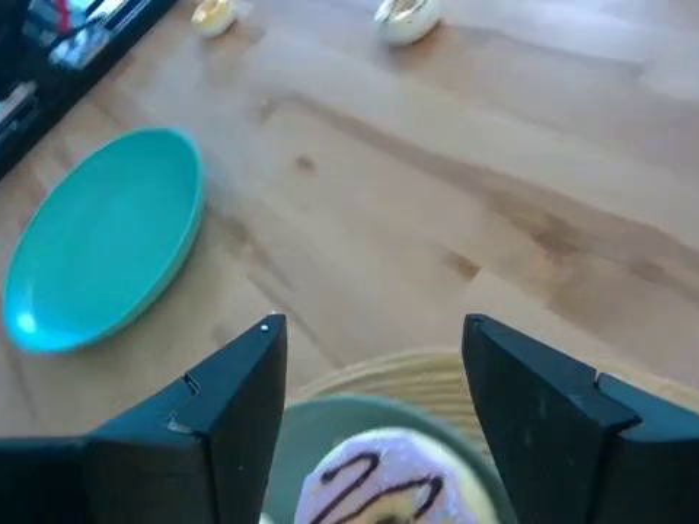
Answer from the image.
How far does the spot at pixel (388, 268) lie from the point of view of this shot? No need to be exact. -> 11 inches.
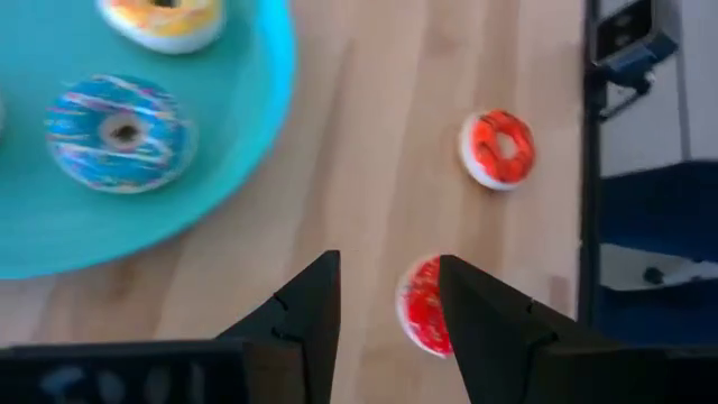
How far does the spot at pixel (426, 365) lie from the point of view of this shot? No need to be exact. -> 9 inches.
